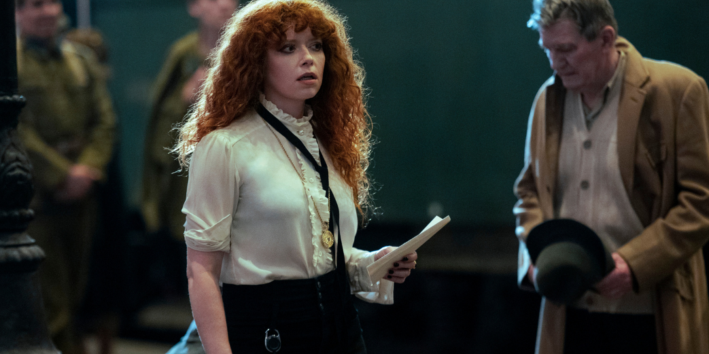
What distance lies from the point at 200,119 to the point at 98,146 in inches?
212

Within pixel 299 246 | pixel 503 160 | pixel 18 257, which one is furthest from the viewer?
pixel 503 160

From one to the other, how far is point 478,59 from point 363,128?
167 inches

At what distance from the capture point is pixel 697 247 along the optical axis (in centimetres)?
553

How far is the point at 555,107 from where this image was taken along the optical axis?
5995 mm

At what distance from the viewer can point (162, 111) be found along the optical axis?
9.55 m

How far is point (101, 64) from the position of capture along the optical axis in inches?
451

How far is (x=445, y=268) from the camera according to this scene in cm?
936

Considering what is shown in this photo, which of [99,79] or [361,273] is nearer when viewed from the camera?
[361,273]

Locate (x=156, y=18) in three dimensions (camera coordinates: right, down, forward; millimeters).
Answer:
(-1288, -1036, 11006)

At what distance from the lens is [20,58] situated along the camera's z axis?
30.1 feet

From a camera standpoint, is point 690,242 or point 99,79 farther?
point 99,79

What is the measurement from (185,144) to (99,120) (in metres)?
5.40

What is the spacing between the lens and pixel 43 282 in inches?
361

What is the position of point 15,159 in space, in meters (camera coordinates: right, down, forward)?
(-1.08, -0.06, 5.39)

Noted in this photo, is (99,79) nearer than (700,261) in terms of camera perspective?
No

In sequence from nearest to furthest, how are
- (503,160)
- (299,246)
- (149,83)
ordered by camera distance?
(299,246), (503,160), (149,83)

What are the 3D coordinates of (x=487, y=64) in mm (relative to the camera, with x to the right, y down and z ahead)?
(704, -599, 8997)

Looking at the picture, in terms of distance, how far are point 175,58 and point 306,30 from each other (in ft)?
17.2

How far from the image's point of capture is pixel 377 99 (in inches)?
373

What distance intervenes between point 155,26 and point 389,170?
2.38m

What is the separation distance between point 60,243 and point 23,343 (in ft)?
13.7

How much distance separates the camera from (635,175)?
18.7 feet
